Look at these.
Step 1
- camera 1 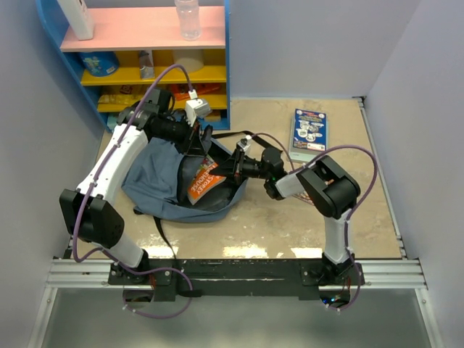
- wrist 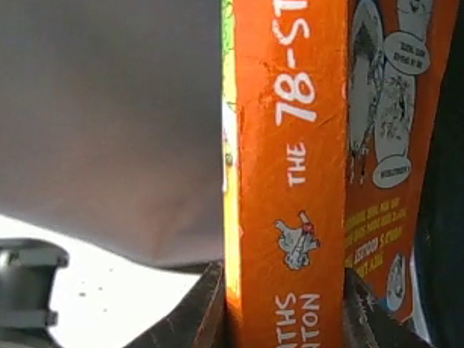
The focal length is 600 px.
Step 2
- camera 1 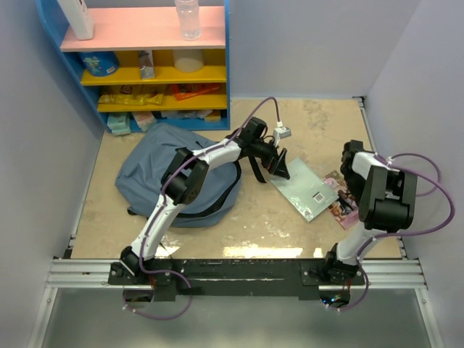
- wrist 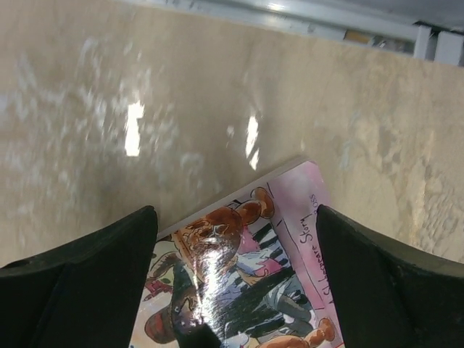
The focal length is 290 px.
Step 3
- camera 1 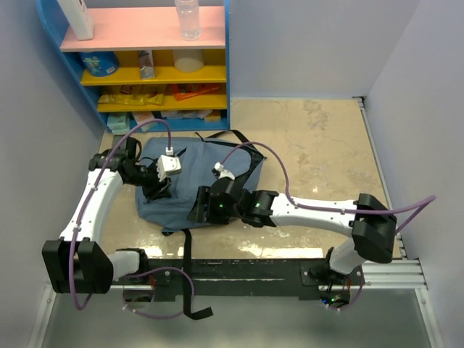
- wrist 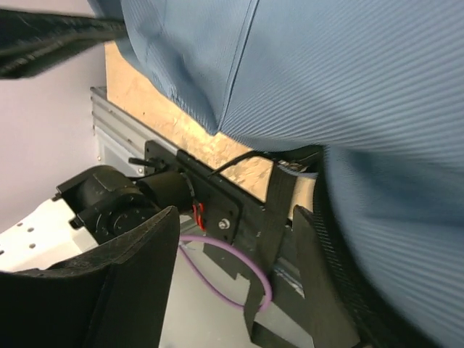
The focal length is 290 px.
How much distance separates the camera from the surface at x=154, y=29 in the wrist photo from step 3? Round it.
0.12m.
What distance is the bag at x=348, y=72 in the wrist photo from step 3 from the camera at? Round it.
0.08m.
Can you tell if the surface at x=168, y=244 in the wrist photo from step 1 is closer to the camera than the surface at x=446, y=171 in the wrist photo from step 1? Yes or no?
Yes.
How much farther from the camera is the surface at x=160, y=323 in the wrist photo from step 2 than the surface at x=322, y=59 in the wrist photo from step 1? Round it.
0.05m.
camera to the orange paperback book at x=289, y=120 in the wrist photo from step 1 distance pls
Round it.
0.11m.
